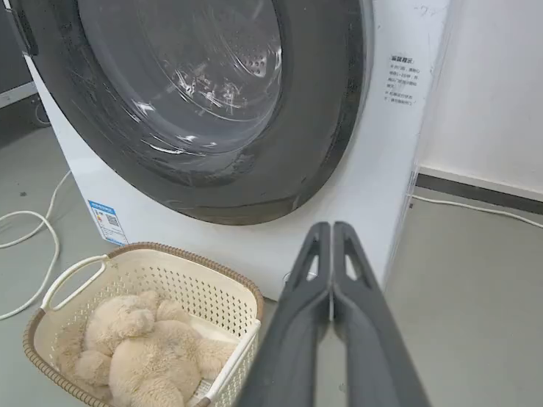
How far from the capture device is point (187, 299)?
0.67 metres

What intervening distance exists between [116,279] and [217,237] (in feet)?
0.59

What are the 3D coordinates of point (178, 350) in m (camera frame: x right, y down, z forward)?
(-0.133, 0.213, 0.540)

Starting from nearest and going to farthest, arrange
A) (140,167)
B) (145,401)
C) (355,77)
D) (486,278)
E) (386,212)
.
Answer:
(355,77) < (386,212) < (145,401) < (140,167) < (486,278)

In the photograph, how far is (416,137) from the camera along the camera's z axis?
37.3cm

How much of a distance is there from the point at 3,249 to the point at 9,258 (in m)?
0.04

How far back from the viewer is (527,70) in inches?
28.02

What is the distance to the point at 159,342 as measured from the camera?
1.759ft

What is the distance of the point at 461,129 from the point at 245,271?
2.065 feet

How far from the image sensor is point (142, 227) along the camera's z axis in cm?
73.4

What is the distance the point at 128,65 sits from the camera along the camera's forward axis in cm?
55.7

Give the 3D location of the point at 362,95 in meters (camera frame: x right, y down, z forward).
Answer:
(0.088, -0.105, 0.343)

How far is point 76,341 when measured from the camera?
22.54 inches

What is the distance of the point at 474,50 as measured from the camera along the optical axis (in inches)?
29.21

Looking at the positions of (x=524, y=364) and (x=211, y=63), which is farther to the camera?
(x=524, y=364)

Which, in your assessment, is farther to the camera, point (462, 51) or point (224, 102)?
point (462, 51)

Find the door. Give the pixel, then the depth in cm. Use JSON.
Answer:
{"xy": [325, 97], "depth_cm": 35.5}

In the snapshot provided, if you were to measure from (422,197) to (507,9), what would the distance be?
1.572ft
